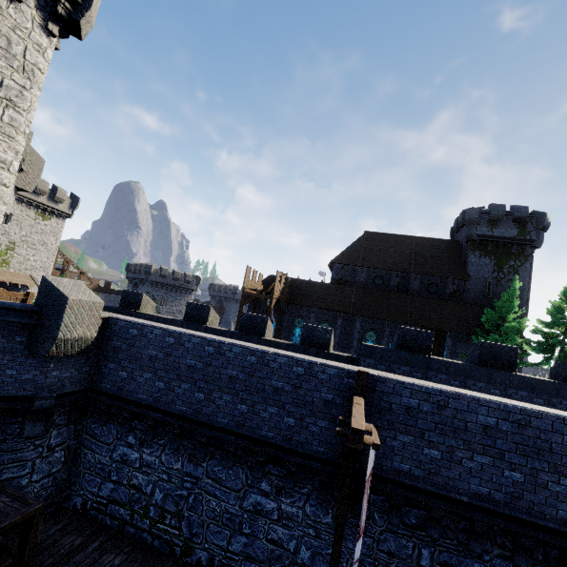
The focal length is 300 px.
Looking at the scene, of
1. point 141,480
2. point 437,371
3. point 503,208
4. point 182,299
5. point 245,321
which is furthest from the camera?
point 182,299

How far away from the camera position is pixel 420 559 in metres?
8.19

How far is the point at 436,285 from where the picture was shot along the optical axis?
34.9 metres

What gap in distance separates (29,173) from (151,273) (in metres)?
43.2

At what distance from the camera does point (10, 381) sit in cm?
888

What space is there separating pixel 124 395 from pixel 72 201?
144ft

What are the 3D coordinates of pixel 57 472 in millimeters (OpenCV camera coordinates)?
(-7901, 6602, 10697)

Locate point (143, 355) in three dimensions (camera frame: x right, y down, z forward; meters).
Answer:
(-4.84, 2.50, 10.55)

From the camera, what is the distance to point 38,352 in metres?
8.92

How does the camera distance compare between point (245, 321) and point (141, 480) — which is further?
point (245, 321)

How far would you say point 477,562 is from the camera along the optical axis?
310 inches

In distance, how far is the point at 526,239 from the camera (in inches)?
1291

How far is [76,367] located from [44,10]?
35.4 ft

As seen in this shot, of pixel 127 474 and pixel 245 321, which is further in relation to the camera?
pixel 245 321

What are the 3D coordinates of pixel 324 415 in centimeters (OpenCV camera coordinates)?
(119, 381, 883)

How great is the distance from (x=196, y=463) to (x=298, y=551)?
3961 millimetres

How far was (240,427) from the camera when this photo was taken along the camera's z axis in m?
9.36

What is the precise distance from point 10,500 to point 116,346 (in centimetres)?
466

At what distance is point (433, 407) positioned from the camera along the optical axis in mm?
8233

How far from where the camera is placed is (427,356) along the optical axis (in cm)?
1173

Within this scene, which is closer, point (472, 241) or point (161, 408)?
point (161, 408)

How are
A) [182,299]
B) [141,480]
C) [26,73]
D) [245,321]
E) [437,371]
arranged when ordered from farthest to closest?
[182,299] → [245,321] → [437,371] → [141,480] → [26,73]

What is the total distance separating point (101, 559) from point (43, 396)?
5.18 m
